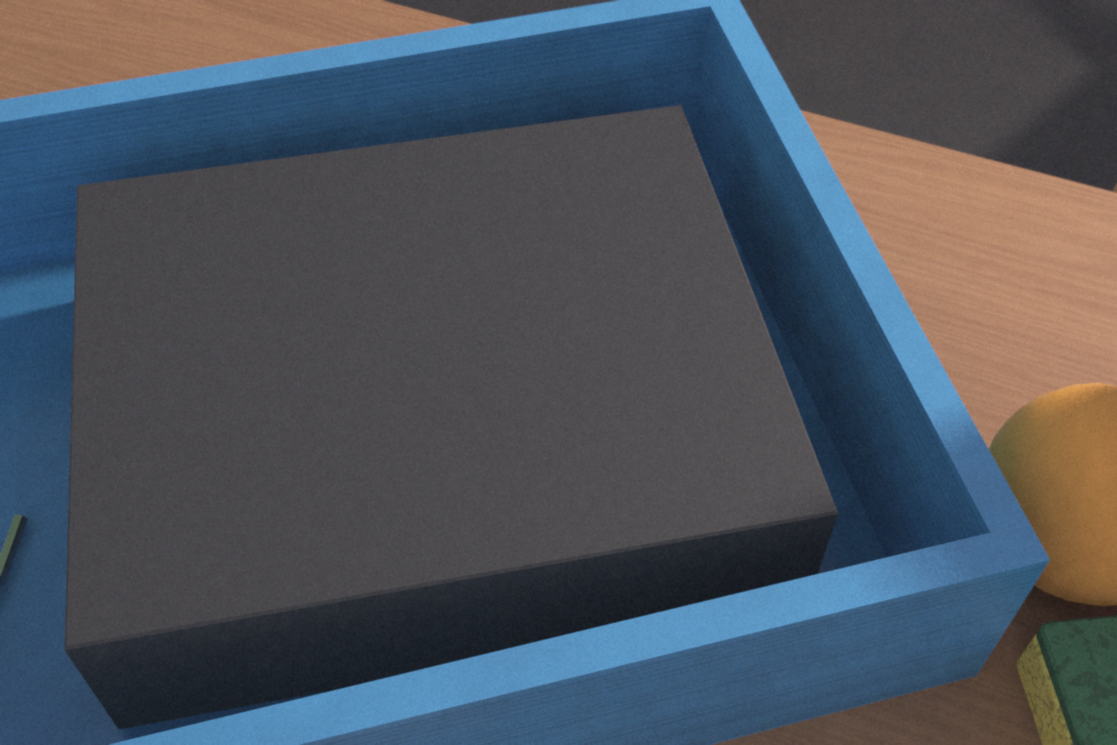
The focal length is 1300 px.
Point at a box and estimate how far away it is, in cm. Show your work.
Location: (415, 412)
Opposite edges: (70, 462), (767, 334)
Apparent span = √((767 − 70)² + (462 − 334)²) = 709 px
True span ≈ 21.7 cm
Distance from the camera = focal length × true span ÷ apparent span = 1300 × 21.7 ÷ 709 = 39.8 cm
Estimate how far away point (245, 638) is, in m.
0.365
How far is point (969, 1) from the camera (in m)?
2.082
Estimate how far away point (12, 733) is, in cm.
39.5
